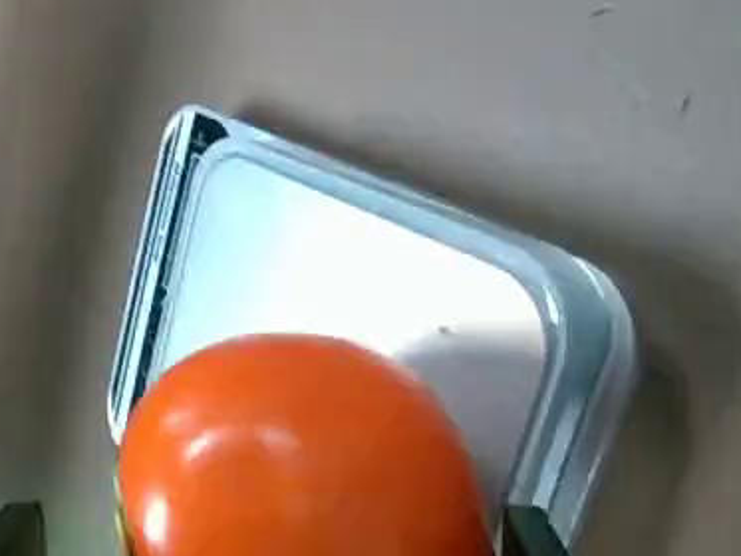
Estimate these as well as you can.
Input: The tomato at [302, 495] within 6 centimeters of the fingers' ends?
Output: yep
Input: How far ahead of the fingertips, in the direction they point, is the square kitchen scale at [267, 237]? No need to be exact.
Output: Around 8 centimeters forward.
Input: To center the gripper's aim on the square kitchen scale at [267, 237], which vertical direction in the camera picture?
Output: Direction: up.
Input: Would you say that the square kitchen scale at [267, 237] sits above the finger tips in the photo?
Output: Yep.
